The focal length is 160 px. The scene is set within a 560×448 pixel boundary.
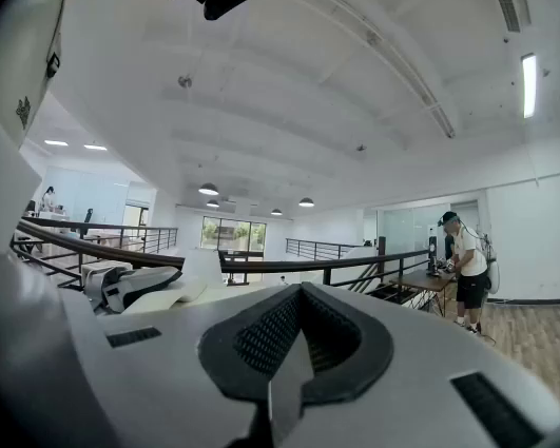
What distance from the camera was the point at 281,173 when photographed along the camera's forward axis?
5.767 metres

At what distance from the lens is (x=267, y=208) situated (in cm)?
763.2

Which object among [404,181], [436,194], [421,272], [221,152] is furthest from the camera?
[221,152]

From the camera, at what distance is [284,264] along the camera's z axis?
1204 mm

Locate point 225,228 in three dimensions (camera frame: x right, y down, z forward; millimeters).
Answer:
(-2716, 233, 7817)

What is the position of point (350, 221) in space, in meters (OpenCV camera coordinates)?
(2.480, -0.041, 5.258)

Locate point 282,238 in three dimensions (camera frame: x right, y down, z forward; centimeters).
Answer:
(9.6, 72.7, 781.2)

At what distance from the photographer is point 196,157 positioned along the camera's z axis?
5.043 metres

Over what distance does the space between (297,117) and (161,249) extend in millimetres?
6532

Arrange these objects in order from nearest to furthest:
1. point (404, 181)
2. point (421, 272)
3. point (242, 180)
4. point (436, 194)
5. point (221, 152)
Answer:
point (421, 272), point (436, 194), point (404, 181), point (221, 152), point (242, 180)

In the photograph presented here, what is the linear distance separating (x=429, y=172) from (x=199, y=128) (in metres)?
5.887

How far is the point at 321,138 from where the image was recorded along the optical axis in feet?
12.014

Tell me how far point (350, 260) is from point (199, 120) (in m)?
4.452

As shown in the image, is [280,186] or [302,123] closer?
[302,123]

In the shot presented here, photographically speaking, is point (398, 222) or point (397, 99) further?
point (398, 222)

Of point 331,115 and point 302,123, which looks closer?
point 331,115

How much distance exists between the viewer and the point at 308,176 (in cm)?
581.6

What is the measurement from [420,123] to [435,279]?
3101 millimetres

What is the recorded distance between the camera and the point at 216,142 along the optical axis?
13.873ft

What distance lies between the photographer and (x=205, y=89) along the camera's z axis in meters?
2.371

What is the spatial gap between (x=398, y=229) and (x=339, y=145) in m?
3.704

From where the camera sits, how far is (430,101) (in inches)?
58.30

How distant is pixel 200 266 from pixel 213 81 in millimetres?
3259
